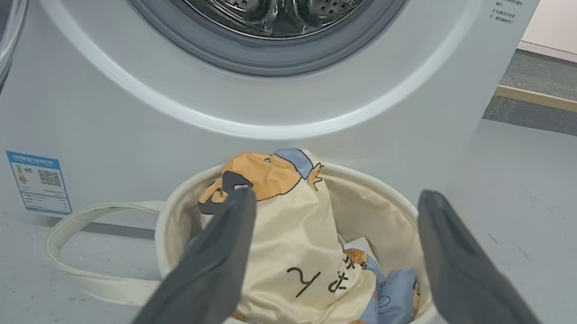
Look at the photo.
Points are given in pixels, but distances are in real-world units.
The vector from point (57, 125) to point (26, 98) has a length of 1.7 inches.
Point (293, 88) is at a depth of 19.9 inches.
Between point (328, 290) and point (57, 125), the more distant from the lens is point (57, 125).
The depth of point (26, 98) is 20.6 inches.
